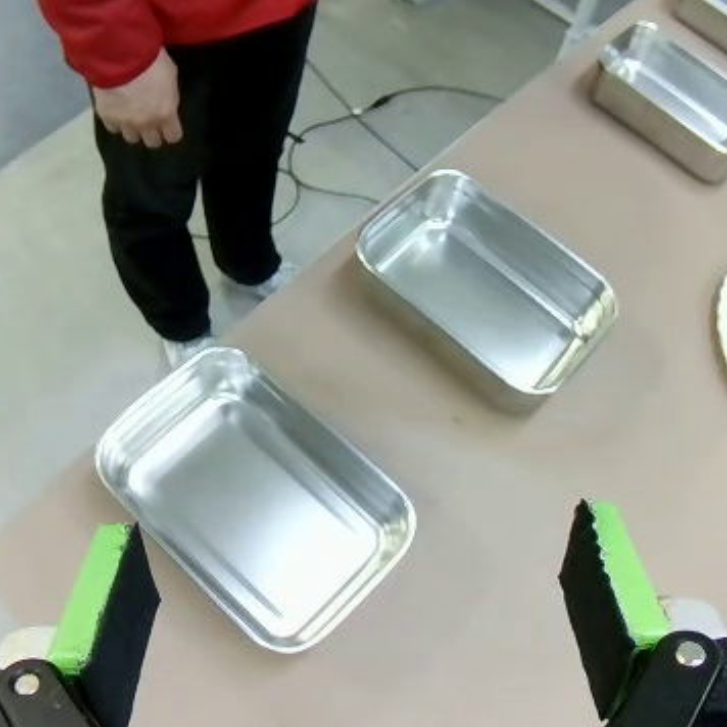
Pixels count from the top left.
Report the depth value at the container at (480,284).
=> 589 mm
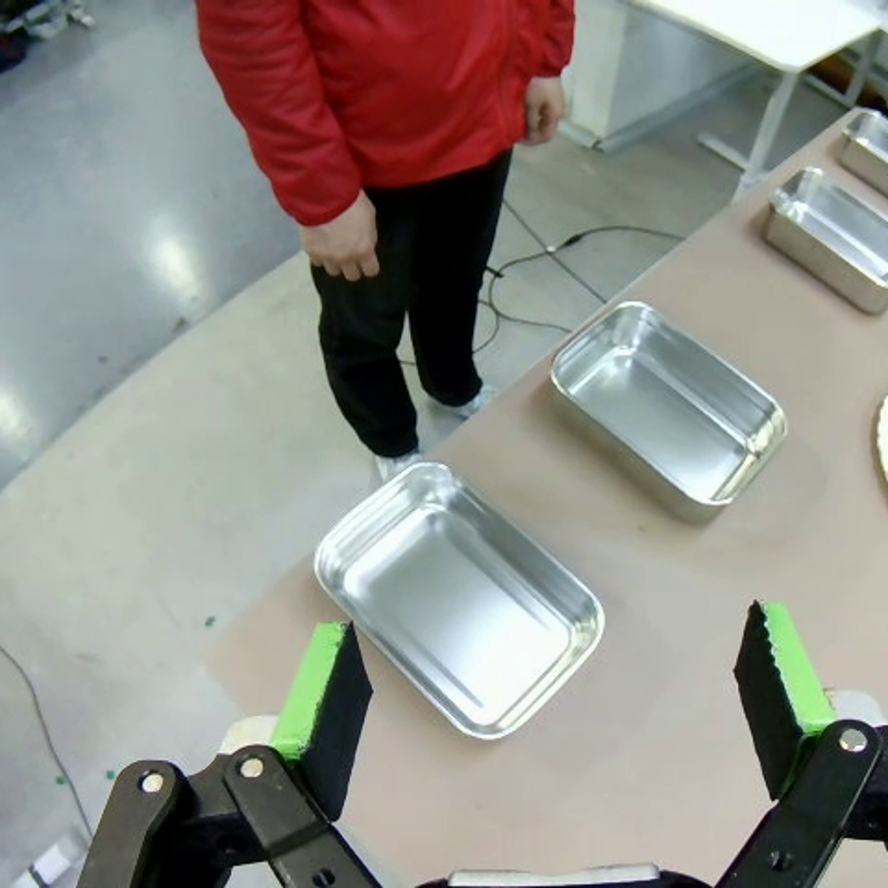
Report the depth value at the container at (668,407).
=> 588 mm
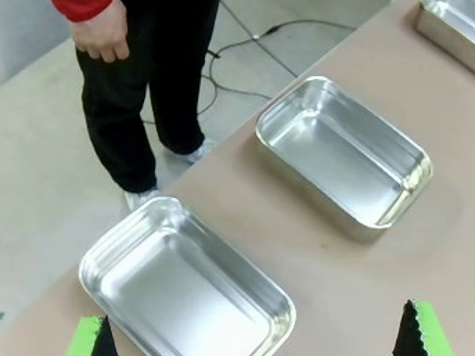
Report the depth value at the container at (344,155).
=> 588 mm
